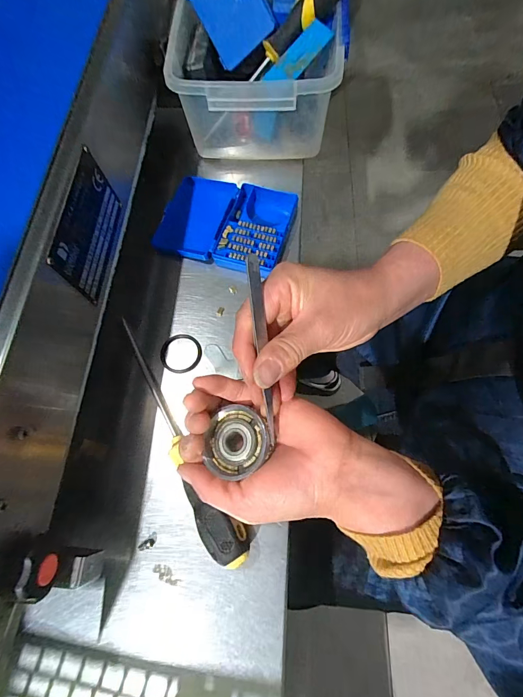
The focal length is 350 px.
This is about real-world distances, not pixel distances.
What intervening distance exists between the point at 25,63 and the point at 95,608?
51.1 cm

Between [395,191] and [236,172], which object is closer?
[236,172]

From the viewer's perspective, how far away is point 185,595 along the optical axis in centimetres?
28.7

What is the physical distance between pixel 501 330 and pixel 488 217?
93 mm

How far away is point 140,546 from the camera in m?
0.30

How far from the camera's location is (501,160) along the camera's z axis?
28.1 cm

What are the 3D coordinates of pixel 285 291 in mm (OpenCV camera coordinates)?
(15, -38, 232)

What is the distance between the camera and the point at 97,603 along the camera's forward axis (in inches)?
11.49

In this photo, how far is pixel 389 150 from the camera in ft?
4.23

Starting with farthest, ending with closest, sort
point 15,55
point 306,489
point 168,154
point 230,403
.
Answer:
point 168,154 > point 15,55 > point 230,403 > point 306,489

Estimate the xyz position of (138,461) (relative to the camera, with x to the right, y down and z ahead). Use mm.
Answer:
(-121, 111, 347)

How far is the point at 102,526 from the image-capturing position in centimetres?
31.7

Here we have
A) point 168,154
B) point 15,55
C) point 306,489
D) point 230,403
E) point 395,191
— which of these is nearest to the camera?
point 306,489

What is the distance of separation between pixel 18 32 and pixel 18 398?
35.5 cm

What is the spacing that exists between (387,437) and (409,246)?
0.27m

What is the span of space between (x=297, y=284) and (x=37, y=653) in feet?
1.16

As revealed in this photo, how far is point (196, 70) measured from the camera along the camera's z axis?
1.245 ft

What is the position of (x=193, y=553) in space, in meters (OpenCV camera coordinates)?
(-0.058, 0.173, 0.298)

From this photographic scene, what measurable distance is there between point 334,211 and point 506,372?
3.459 ft

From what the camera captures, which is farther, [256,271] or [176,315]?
[176,315]

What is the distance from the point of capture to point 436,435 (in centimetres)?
35.7

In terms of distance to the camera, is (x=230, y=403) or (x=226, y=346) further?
(x=226, y=346)

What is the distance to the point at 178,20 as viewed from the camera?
37.8cm
